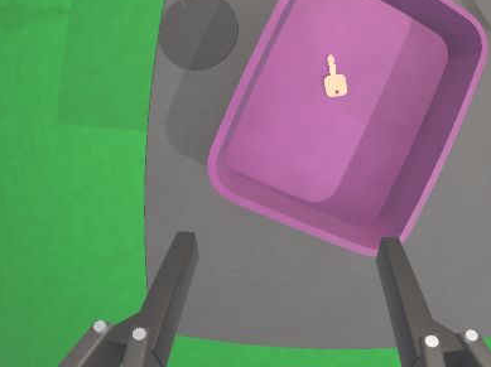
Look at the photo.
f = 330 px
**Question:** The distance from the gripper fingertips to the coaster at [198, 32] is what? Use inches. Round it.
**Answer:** 11

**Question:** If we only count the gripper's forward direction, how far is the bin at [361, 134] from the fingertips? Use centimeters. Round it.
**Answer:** 22

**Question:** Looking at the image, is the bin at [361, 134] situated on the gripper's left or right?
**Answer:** right

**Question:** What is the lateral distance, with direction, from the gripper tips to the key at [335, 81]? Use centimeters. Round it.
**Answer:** right 5

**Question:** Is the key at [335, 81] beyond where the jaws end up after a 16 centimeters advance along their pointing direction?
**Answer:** Yes.

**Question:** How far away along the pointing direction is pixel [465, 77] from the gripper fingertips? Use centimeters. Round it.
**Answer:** 19

